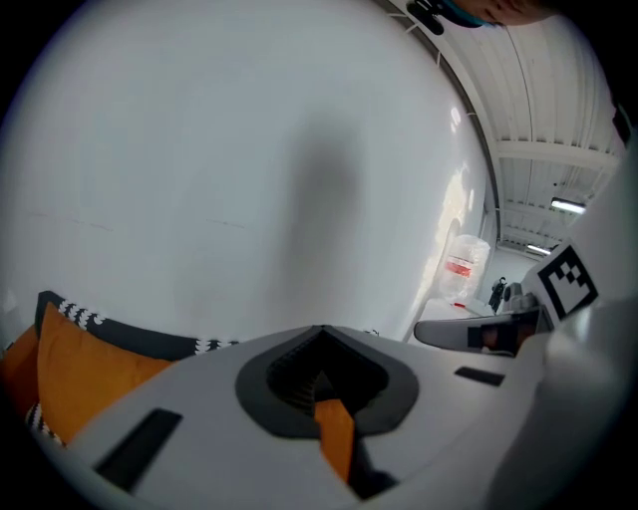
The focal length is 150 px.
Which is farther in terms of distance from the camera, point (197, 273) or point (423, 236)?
point (423, 236)

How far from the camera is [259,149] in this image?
29.9 cm

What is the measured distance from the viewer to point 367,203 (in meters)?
0.472

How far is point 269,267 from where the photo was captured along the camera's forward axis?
392mm

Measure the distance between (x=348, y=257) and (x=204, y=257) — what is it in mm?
418

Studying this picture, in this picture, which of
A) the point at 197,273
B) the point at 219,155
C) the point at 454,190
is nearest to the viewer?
the point at 219,155

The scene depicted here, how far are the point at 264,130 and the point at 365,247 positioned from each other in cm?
46.2

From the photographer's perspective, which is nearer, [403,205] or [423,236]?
[403,205]

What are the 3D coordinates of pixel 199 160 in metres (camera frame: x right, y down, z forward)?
(-0.268, -0.213, 0.249)

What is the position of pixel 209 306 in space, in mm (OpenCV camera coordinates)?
(-300, 137, 345)

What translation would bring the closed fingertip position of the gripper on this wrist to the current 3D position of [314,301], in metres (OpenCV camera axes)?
(-0.027, 0.098, 0.379)

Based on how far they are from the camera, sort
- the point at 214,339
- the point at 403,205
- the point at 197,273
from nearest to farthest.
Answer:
the point at 197,273, the point at 214,339, the point at 403,205

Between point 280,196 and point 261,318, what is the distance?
35.3 cm

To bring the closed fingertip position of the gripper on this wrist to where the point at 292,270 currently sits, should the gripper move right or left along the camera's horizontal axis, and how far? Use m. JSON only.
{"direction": "left", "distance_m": 0.087}

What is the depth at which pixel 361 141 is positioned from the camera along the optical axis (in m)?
0.399

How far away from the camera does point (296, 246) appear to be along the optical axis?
1.342ft

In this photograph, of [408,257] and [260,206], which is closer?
[260,206]

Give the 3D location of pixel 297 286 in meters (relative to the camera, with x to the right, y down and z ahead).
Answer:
(-0.068, 0.092, 0.445)

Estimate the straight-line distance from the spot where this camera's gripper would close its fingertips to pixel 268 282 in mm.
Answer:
330

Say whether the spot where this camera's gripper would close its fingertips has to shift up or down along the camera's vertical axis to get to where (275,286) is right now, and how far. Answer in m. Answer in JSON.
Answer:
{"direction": "down", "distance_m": 0.033}

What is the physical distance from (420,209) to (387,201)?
0.247 metres

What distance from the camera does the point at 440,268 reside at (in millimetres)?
862

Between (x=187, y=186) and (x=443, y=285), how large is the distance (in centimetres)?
128.1

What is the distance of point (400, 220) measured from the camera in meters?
0.566

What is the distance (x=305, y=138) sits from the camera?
1.095ft

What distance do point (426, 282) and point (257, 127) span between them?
3.631 feet

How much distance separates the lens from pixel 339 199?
16.73 inches
